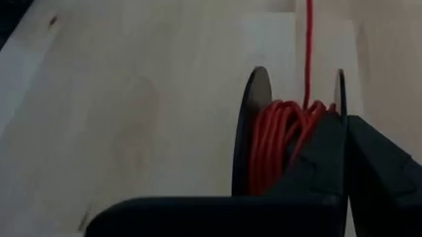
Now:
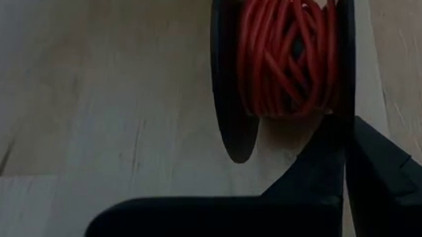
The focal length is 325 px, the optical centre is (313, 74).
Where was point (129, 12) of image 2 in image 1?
[182, 104]
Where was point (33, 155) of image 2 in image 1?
hidden
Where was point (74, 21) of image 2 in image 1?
[140, 109]
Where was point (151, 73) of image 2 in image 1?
[197, 154]
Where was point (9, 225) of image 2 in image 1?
out of view
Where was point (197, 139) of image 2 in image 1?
hidden
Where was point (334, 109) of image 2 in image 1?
moved
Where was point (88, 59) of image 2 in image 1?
[150, 140]
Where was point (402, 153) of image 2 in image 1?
on the gripper
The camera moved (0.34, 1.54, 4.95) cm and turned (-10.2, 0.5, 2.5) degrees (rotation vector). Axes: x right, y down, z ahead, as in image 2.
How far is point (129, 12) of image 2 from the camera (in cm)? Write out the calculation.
In image 1: (182, 104)
Lens distortion: small
With the camera's turn undone = (182, 104) rotated by (10.2, -0.5, -2.5) degrees = (179, 52)
Disparity in x = 179 - 129 = 50 px
Pixels from centre = 179 - 313 = -134 px
Depth = (focal length · move right - pixels from centre · move ahead) / disparity = (325 · 0.34 - (-134) · 4.95) / 50 = (110.5 - (-663.3)) / 50 = 773.8 / 50 = 15.5 cm
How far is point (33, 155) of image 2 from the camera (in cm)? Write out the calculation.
In image 1: hidden, so can't triangulate
Depth ≈ 12.3 cm
